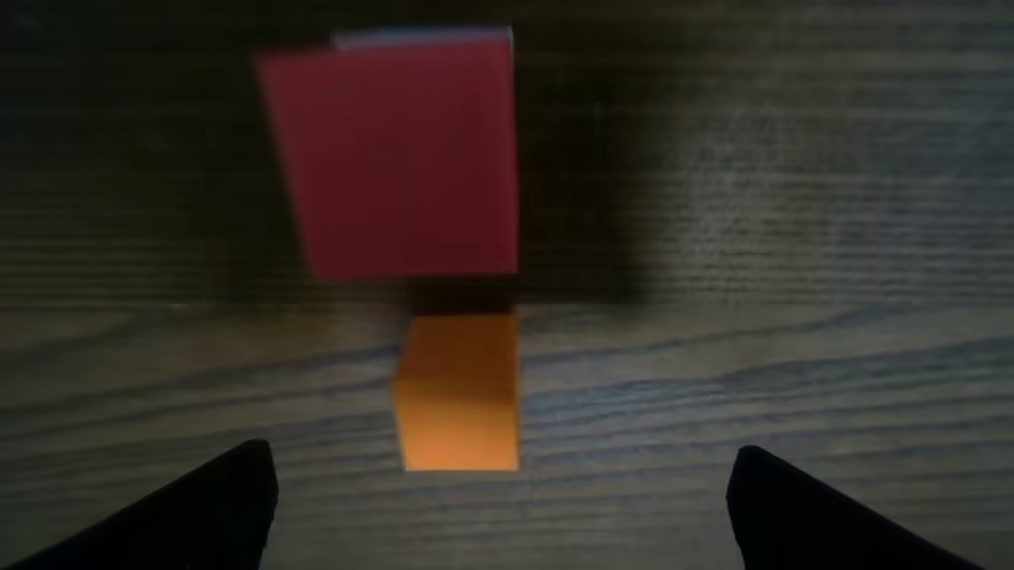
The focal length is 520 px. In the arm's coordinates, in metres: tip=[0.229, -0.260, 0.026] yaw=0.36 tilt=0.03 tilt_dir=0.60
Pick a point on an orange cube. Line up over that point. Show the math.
Orange cube: pixel (457, 395)
Where the gripper would land: (498, 433)
Error right in the image: about -0.008 m
Error up in the image: about 0.009 m
Image right, in the arm's axes = (cos(yaw), sin(yaw)) = (cos(0.36), sin(0.36)) = (0.936, 0.352)
Image up, in the arm's axes = (-sin(yaw), cos(yaw)) = (-0.352, 0.936)
Move = error right * image right + error up * image up = -0.008 * (0.936, 0.352) + 0.009 * (-0.352, 0.936) = (-0.011, 0.006) m
Goal = tip + move = (0.229, -0.260) + (-0.011, 0.006) = (0.218, -0.254) m
Length of the move = sqrt((-0.011)^2 + 0.006^2) = 0.013 m
Lined up to begin with (within 0.02 m)? 0.013 < 0.02, so yes
